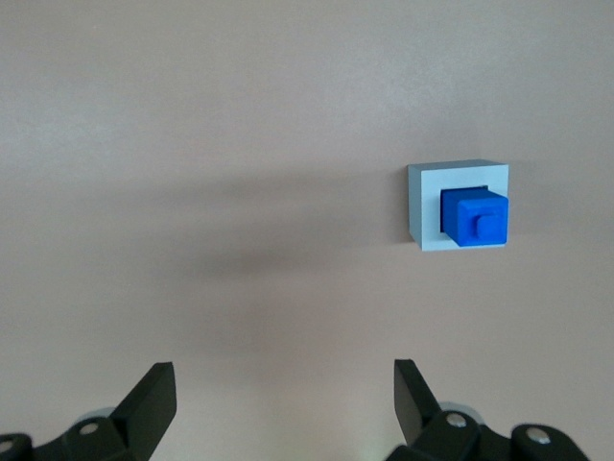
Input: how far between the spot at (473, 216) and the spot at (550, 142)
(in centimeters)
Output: They're about 19.9 cm apart.
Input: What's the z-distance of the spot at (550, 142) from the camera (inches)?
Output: 17.7 in from the camera.
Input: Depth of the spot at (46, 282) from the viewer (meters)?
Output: About 0.545 m.
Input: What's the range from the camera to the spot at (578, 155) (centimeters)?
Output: I'd estimate 45.0 cm.
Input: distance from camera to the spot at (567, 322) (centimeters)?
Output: The depth is 50.7 cm.
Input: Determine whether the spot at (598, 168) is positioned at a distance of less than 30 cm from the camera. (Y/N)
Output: N.
